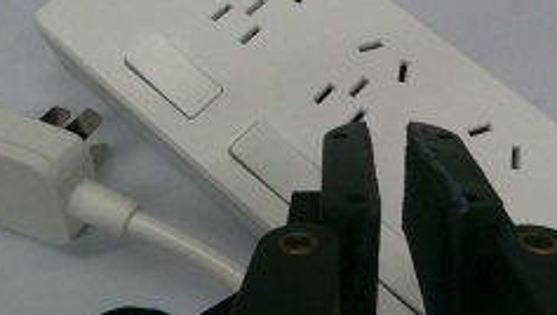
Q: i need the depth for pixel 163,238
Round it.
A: 15 cm
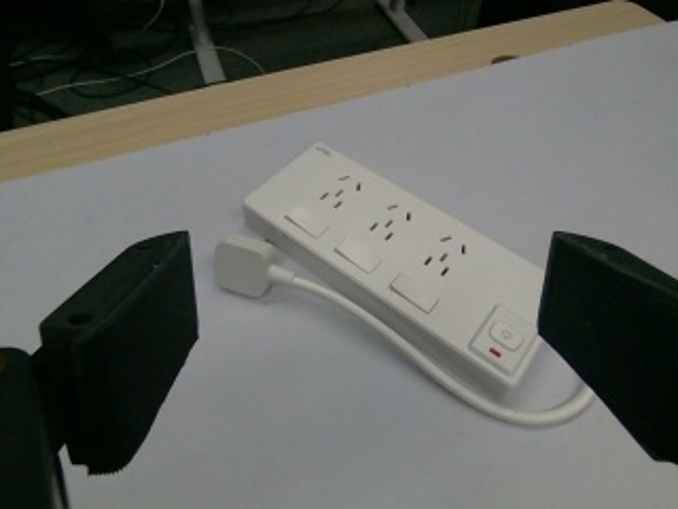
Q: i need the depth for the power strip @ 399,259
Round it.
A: 30 cm
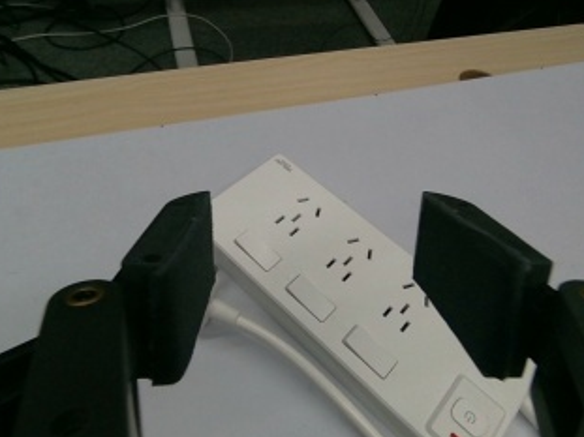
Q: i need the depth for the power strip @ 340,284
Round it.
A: 25 cm
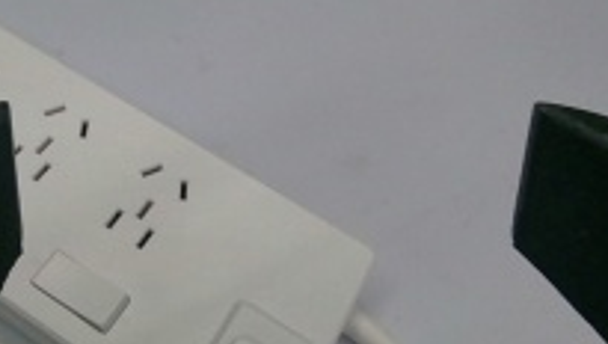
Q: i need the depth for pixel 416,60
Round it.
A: 32 cm
